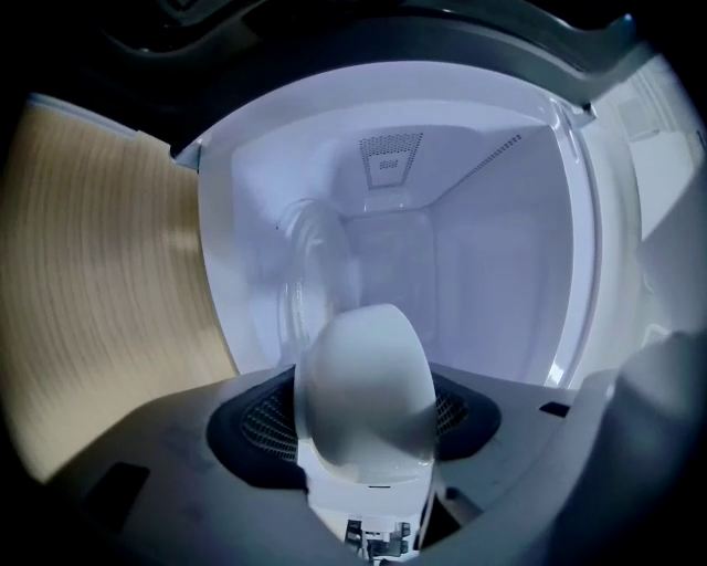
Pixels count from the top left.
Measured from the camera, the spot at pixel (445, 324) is 30.4cm away.
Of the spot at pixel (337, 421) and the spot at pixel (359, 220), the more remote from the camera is the spot at pixel (359, 220).
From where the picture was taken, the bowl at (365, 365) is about 7.9cm away.
